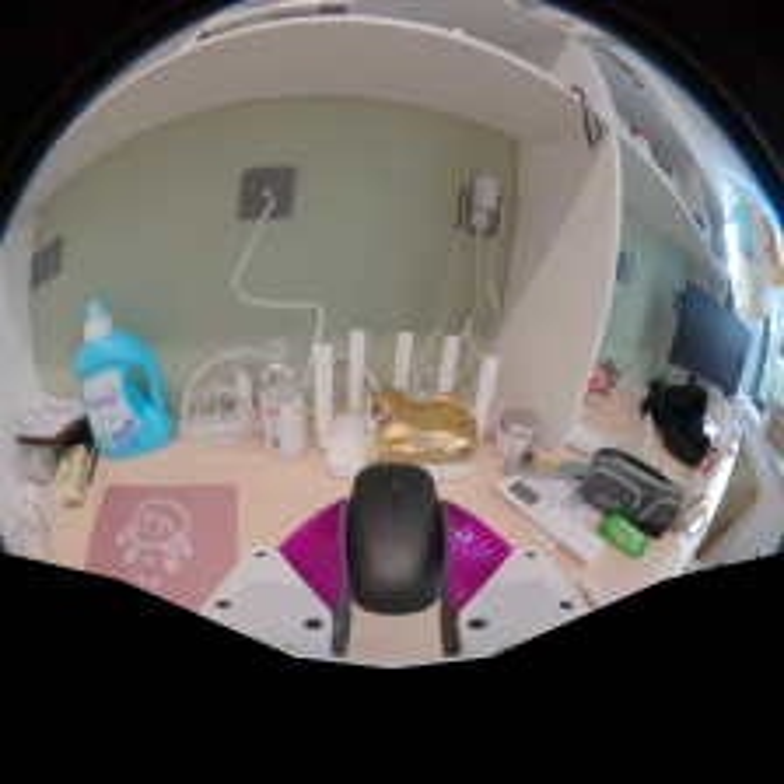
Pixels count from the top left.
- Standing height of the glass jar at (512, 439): 0.073 m
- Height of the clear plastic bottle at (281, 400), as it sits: 0.180 m
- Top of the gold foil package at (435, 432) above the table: 0.118 m
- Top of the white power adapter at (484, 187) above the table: 0.469 m
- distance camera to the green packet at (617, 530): 0.323 m
